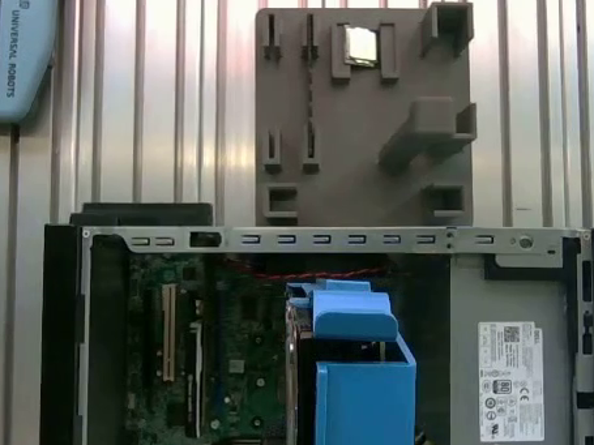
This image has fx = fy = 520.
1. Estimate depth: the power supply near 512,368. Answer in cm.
33.4 cm.
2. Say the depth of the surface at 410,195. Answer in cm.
49.7 cm or so.
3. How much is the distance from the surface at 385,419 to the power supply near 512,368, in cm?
My estimate is 26.8 cm.
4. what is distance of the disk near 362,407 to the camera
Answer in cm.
The depth is 10.2 cm.
